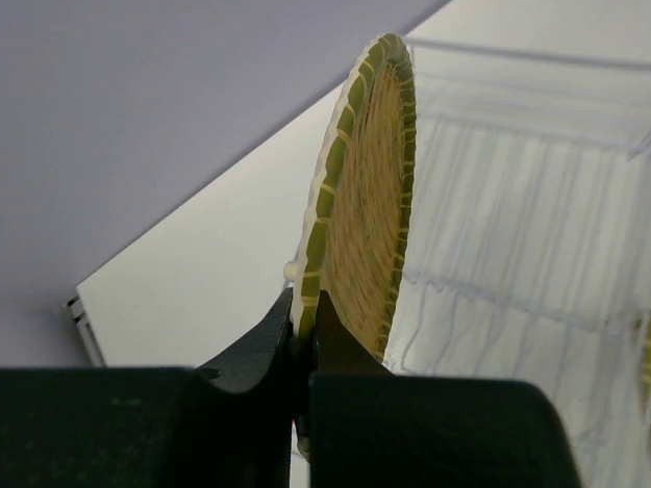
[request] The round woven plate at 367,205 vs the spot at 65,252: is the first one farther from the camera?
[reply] no
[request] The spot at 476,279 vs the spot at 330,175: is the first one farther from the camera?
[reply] yes
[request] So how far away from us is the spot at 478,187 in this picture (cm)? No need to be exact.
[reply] approximately 46 centimetres
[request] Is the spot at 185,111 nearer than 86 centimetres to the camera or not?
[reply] yes
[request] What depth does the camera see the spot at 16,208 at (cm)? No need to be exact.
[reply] approximately 42 centimetres
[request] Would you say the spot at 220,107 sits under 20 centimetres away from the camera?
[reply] no
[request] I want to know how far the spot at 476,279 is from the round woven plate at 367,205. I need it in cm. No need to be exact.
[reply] approximately 28 centimetres
